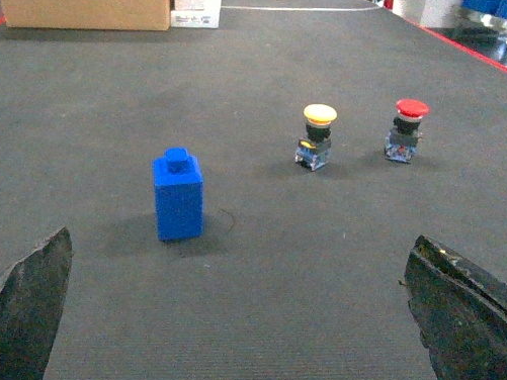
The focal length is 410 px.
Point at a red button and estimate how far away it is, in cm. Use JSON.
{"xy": [412, 108], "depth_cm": 52.0}
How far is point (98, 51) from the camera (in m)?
0.989
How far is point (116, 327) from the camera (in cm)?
33.2
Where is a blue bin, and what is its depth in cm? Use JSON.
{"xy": [176, 171], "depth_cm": 39.2}
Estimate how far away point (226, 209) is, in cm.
46.0
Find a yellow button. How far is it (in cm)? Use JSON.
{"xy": [322, 115], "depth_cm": 49.6}
